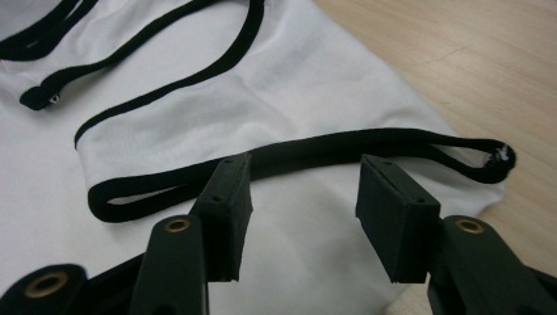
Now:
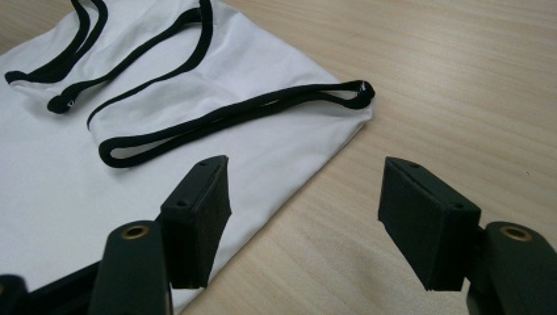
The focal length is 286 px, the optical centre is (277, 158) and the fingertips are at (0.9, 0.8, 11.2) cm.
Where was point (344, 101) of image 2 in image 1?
[466, 168]
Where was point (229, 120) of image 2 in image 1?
[283, 163]
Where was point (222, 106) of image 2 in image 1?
[276, 142]
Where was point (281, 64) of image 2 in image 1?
[364, 86]
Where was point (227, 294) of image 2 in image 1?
out of view
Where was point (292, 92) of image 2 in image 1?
[385, 139]
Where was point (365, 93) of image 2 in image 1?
[505, 165]
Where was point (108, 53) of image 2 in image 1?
[112, 23]
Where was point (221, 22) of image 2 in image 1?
[275, 3]
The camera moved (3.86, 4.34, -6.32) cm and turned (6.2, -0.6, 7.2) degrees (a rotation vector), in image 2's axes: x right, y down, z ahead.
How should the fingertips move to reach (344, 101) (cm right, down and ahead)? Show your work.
In image 1: (466, 168)
Lens distortion: small
Without the rotation = (466, 168) rotated by (-6.2, 0.6, -7.2) degrees = (473, 175)
Shift in x = 473 - 344 = 129 px
Pixels from centre = 473 - 277 = 196 px
Depth = (focal length × move right - pixels from centre × move ahead) / shift = (286 × 3.86 - 196 × (-6.32)) / 129 = (1103.96 - (-1238.72)) / 129 = 2342.68 / 129 = 18.2 cm
Right of the camera = (x - centre x) × depth / focal length = (344 - 277) × 18.2 / 286 = 4.3 cm
Down from the camera = (y - centre y) × depth / focal length = (101 - 158) × 18.2 / 286 = -3.6 cm
From the fingertips = (right, down, depth) - fingertips = (4.3, -3.6, 18.2) - (0.9, 0.8, 11.2) = (3.4, -4.4, 7.0) cm
Would closing now pinch that exact spot? no
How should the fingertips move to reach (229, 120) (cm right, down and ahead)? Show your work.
In image 1: (283, 163)
Lens distortion: small
Without the rotation = (283, 163) rotated by (-6.2, 0.6, -7.2) degrees = (289, 193)
Shift in y = 193 - 120 = 73 px
Pixels from centre = 193 - 158 = 35 px
Depth = (focal length × move down - pixels from centre × move ahead) / shift = (286 × 4.34 - 35 × (-6.32)) / 73 = (1241.24 - (-221.2)) / 73 = 1462.44 / 73 = 20.0 cm
Right of the camera = (x - centre x) × depth / focal length = (229 - 277) × 20.0 / 286 = -3.4 cm
Down from the camera = (y - centre y) × depth / focal length = (120 - 158) × 20.0 / 286 = -2.7 cm
From the fingertips = (right, down, depth) - fingertips = (-3.4, -2.7, 20.0) - (0.9, 0.8, 11.2) = (-4.3, -3.5, 8.8) cm
Would closing now pinch that exact spot? no
